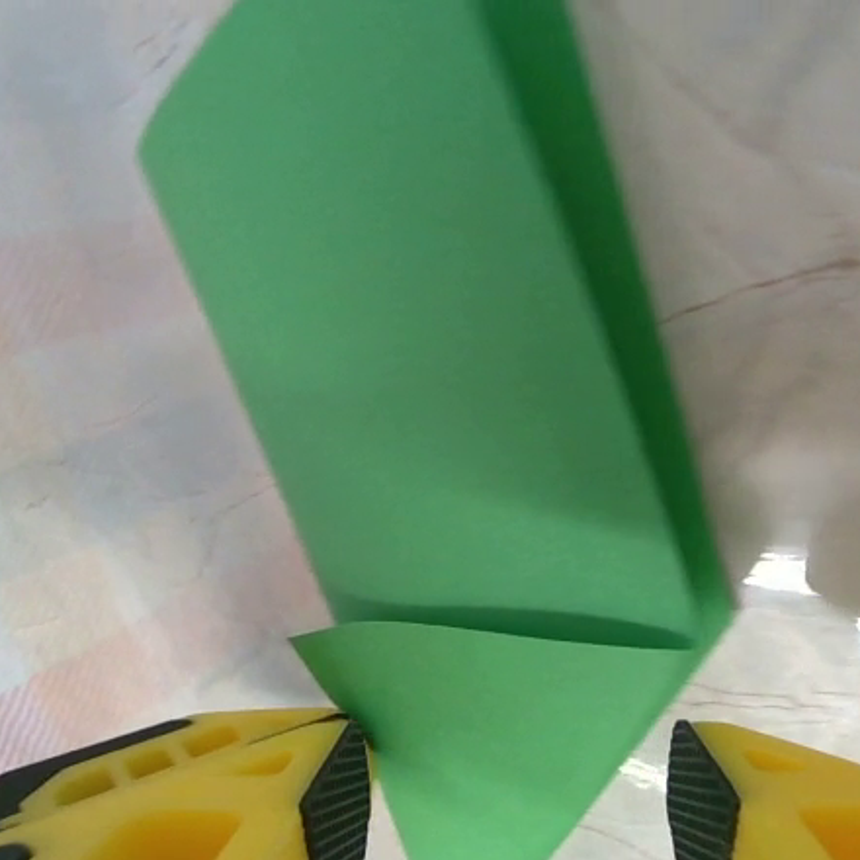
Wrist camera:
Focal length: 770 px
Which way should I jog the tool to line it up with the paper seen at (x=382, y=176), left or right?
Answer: Left.
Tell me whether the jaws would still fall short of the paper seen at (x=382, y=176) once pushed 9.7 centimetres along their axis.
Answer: No.
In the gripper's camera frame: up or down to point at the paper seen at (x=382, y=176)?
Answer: Up.
